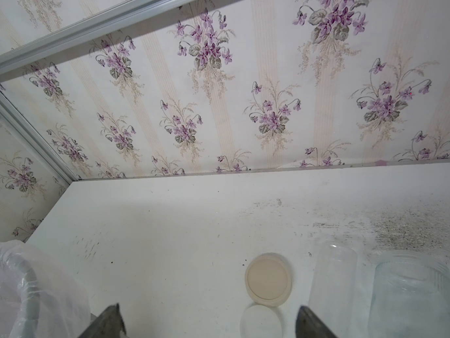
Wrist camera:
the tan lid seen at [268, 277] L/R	Right.
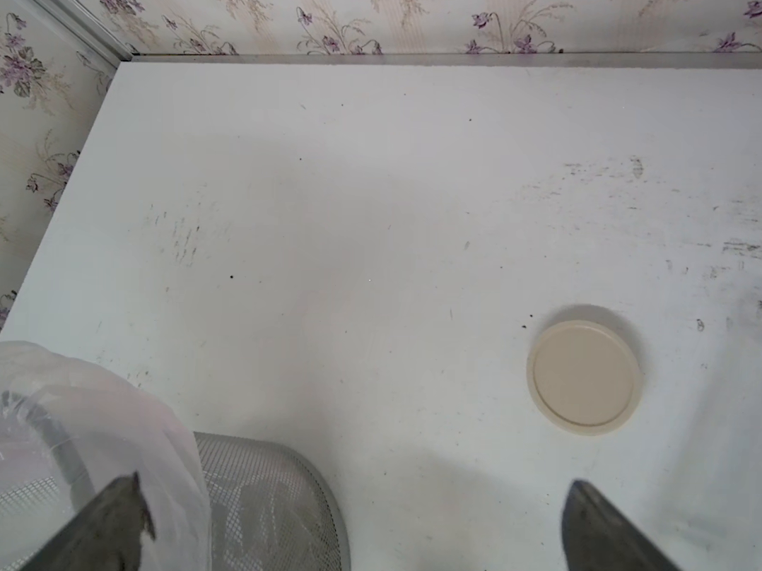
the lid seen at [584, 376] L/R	Right.
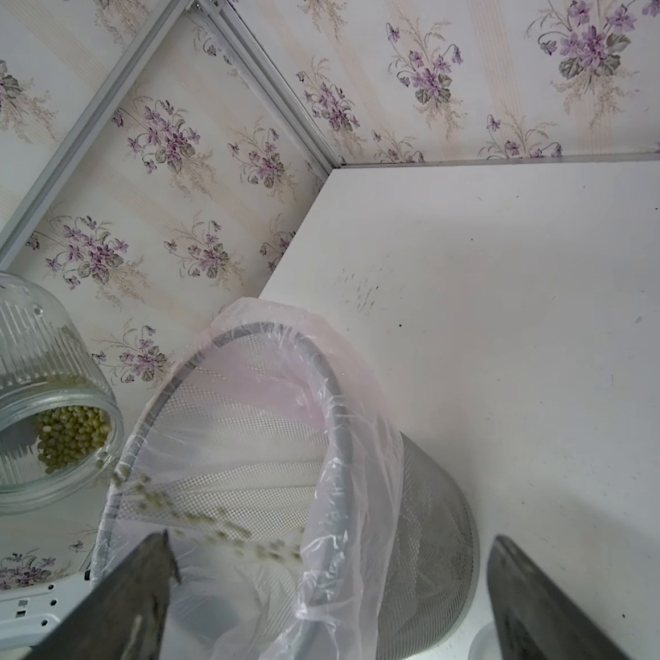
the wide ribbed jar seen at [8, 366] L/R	Left.
